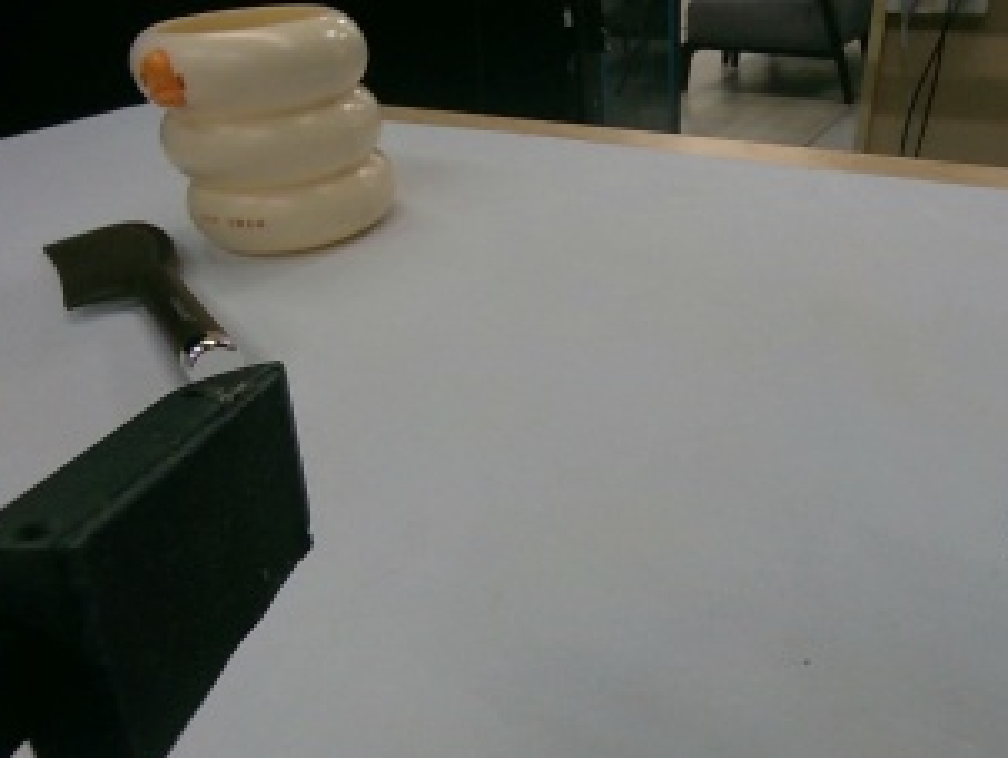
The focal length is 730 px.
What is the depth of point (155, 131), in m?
0.575
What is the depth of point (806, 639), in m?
0.163
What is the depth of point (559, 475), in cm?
21.4
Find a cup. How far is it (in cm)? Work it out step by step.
Pixel: (252, 71)
Edge pixels: (165, 150), (374, 104)
Apparent span = √((374 - 165)² + (150 - 104)²) = 214 px
Real span ≈ 9.6 cm
Distance = focal length · real span / apparent span = 730 · 9.6 / 214 = 32.7 cm
